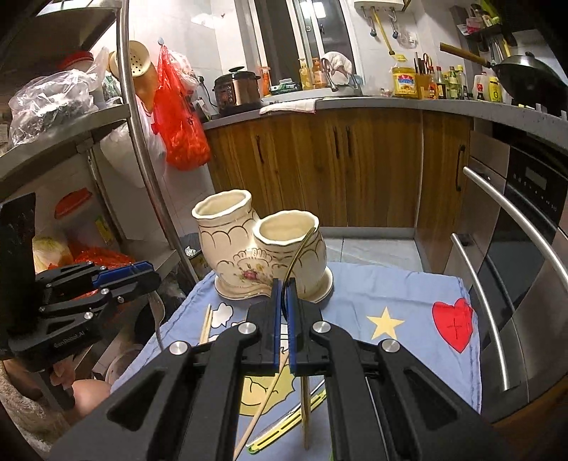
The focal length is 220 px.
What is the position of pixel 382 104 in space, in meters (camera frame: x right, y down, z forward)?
(0.457, -0.582, 0.787)

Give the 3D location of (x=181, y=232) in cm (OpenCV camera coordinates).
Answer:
(-52.3, 0.1, 106.7)

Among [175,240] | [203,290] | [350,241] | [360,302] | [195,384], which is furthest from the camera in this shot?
[350,241]

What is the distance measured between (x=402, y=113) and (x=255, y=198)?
94.5cm

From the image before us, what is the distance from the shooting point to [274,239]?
0.301 meters

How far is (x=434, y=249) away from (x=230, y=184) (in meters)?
1.149

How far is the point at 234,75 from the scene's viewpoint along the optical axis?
100.8cm

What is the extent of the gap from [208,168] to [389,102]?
107.1 centimetres

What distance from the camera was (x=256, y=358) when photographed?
0.068 meters

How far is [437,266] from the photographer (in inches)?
28.26

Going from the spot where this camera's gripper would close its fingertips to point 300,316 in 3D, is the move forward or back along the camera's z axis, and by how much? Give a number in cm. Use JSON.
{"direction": "back", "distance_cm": 4.1}

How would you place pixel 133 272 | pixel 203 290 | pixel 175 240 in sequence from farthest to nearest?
pixel 175 240, pixel 203 290, pixel 133 272

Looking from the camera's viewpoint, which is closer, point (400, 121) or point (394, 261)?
point (400, 121)

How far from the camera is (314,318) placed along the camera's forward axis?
0.292 ft

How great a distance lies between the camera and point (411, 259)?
3.337 ft

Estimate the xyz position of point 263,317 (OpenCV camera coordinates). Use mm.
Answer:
(-8, 37, 90)

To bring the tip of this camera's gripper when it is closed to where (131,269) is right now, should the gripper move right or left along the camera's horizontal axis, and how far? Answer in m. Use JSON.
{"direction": "left", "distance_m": 0.131}

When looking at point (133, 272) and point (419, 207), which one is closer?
point (133, 272)

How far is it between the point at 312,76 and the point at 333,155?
2.623 ft

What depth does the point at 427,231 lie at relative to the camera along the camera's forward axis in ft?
2.839

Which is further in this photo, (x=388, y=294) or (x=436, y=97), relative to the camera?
(x=436, y=97)

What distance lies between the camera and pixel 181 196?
3.446 feet

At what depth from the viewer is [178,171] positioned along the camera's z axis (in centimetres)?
101.3

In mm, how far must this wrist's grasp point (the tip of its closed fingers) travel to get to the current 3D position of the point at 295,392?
155

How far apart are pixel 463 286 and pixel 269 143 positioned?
105.3 cm

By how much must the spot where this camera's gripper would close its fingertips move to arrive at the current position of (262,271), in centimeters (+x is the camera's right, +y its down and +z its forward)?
(-2.5, 1.3, 14.3)

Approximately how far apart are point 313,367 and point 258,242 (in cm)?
20.3
